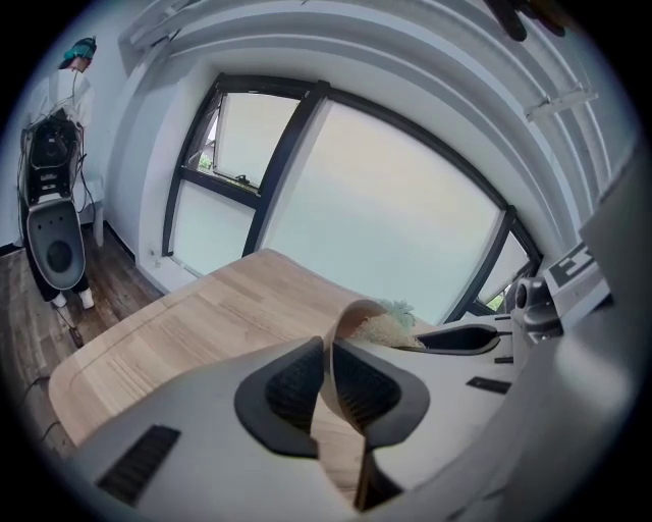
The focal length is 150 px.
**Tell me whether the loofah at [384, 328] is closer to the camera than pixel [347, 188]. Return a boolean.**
true

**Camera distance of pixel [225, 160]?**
approx. 1106 millimetres

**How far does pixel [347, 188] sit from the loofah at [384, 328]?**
approx. 928 millimetres

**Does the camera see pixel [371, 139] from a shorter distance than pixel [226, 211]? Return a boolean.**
true

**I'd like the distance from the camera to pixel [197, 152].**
approx. 902 millimetres

